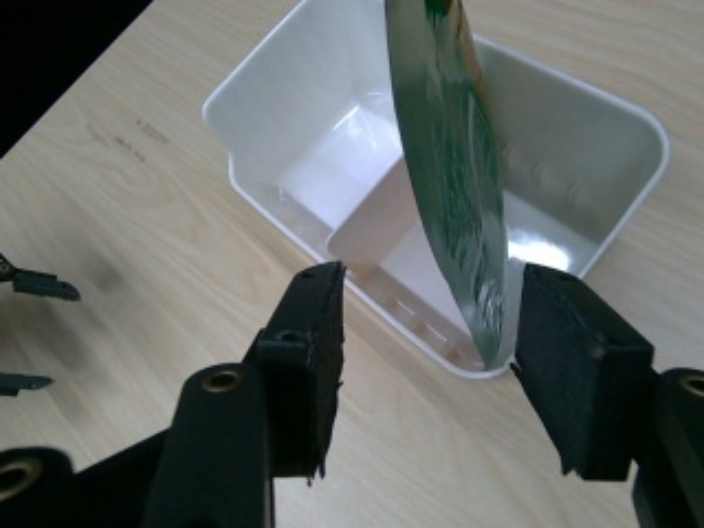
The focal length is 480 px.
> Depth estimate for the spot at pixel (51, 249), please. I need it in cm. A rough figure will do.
43 cm.
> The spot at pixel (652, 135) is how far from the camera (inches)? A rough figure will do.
8 in.
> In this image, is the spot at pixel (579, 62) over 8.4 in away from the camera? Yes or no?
Yes.
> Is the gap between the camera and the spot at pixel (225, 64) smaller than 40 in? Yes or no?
Yes.
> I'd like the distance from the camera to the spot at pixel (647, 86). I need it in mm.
302 mm.
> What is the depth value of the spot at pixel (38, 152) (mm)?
483 mm.
